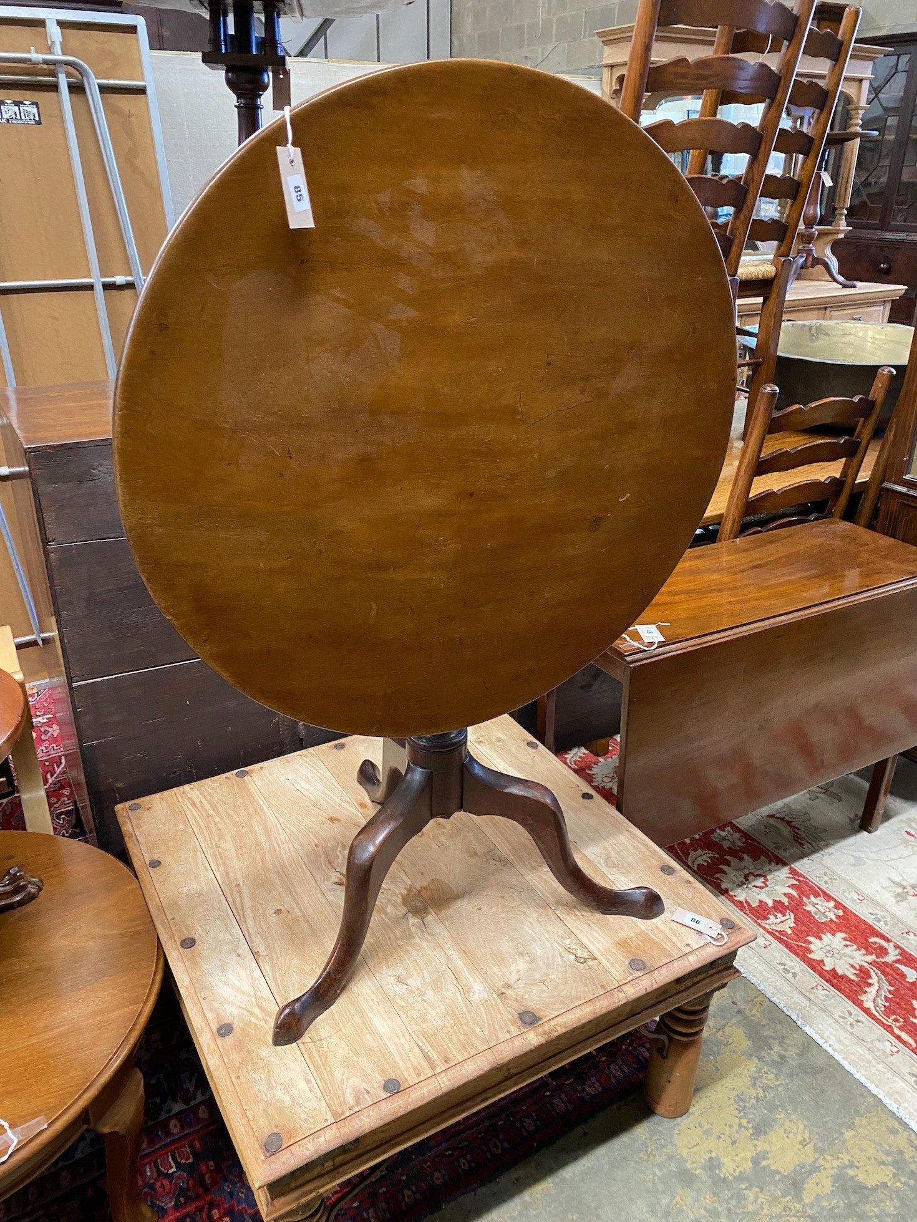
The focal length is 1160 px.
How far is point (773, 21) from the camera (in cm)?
214.2
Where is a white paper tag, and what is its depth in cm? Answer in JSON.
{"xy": [295, 188], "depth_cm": 108.2}
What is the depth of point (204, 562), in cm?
119.0
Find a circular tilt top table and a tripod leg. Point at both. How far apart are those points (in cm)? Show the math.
Circular tilt top table: at (423, 427), depth ≈ 121.7 cm
Tripod leg: at (360, 898), depth ≈ 146.4 cm
Offset across the image ≈ 56.4 cm
Depth offset = 146.4 - 121.7 = 24.7 cm
Straight-line distance = sqrt(offset across the image^2 + depth offset^2) = sqrt(56.4^2 + 24.7^2) = 61.6 cm
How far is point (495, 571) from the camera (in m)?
1.325
